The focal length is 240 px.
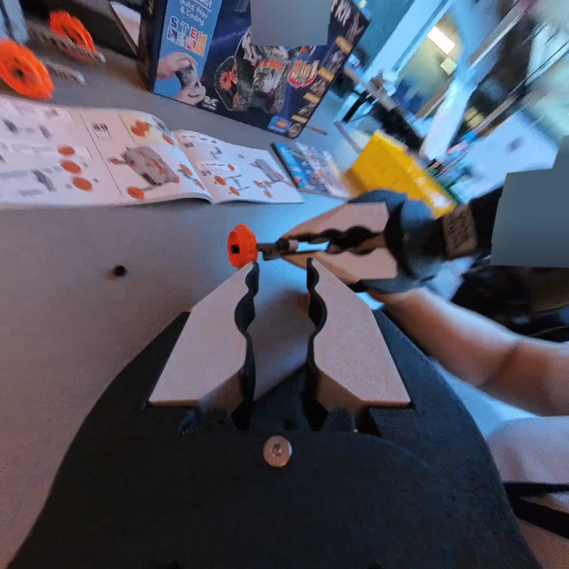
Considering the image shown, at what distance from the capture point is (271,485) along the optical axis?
0.045 meters

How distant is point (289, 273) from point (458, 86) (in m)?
1.544

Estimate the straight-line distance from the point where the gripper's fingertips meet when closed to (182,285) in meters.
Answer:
0.106

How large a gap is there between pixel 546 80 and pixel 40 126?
785.0 cm

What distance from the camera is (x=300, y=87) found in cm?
44.3

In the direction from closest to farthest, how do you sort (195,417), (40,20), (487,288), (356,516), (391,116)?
1. (356,516)
2. (195,417)
3. (40,20)
4. (487,288)
5. (391,116)

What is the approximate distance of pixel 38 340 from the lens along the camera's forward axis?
140 millimetres

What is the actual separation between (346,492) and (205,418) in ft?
0.128

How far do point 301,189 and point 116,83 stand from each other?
293 mm

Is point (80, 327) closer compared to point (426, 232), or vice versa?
point (80, 327)

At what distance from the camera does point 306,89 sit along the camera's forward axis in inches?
17.74

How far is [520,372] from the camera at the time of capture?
0.326m

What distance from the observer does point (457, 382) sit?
1.212ft

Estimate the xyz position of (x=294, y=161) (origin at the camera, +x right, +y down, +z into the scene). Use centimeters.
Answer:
(1.9, -24.5, 47.4)

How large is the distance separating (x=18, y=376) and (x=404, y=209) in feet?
0.937

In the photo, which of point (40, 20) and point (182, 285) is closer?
point (182, 285)

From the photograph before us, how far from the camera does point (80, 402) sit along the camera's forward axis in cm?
13.6

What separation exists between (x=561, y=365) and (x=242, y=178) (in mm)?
484

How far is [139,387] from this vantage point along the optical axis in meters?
0.067

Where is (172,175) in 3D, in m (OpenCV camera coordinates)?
(-0.117, -0.113, 0.249)

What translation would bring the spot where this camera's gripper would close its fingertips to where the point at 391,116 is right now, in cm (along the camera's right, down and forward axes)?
(182.7, -285.5, 392.8)

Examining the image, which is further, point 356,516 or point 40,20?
point 40,20

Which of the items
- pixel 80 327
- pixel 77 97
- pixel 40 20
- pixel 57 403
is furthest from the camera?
pixel 40 20

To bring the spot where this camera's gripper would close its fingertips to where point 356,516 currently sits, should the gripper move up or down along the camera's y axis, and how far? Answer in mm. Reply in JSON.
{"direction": "down", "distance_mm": 55}

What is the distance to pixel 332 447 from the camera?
0.051 m

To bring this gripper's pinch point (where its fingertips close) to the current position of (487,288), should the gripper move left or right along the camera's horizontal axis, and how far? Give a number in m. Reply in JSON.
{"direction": "right", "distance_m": 0.825}

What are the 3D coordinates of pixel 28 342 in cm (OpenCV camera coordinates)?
(-14.7, 3.3, 13.7)
